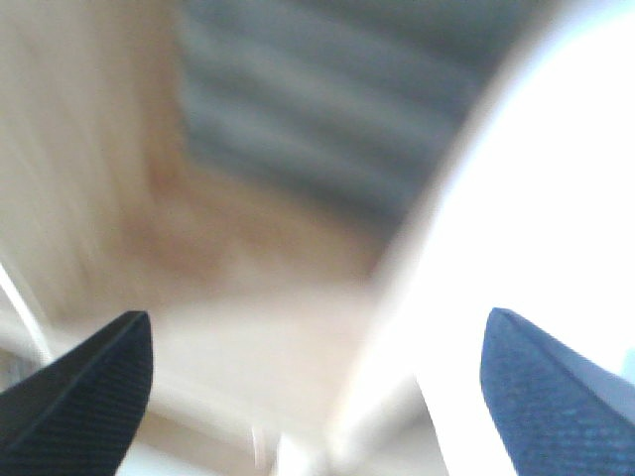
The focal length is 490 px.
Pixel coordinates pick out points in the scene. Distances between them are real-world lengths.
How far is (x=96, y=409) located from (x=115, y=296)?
0.50m

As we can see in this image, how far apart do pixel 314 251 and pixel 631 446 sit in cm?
58.7

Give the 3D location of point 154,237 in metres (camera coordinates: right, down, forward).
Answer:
(-0.198, 0.019, 0.606)

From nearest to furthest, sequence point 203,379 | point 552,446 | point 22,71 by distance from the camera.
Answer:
point 552,446 < point 22,71 < point 203,379

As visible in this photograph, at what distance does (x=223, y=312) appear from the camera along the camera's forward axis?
1.803ft

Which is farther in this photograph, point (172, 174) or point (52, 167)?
point (172, 174)

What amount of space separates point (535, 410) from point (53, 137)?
17.16 inches

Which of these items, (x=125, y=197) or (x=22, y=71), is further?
(x=125, y=197)

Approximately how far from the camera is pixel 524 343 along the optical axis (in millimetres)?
99

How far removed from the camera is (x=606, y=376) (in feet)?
0.28

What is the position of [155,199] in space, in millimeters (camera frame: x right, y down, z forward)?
(-209, -29, 645)

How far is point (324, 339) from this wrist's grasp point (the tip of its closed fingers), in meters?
0.44

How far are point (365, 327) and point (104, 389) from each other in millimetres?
499

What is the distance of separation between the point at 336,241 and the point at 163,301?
0.795 feet

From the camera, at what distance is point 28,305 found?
47.0 centimetres

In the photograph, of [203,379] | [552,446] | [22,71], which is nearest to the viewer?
[552,446]

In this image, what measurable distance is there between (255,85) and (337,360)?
36.0 cm

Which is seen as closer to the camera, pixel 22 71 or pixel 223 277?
pixel 22 71

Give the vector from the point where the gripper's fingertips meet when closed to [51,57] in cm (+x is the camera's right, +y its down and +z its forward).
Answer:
(-20.5, -15.8, 26.5)

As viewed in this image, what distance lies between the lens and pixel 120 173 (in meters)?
0.56

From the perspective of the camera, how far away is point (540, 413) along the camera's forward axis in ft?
0.28

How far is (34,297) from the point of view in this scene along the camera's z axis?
469 mm

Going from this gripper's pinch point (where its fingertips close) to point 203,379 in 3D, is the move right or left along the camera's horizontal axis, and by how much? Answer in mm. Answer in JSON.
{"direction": "left", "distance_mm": 112}

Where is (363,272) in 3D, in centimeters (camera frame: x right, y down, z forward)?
(6.1, 6.4, 62.6)

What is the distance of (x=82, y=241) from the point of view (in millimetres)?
523

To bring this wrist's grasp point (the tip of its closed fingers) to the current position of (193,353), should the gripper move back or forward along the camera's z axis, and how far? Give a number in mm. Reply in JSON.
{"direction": "forward", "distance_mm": 387}

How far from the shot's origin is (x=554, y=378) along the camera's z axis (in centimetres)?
8.7
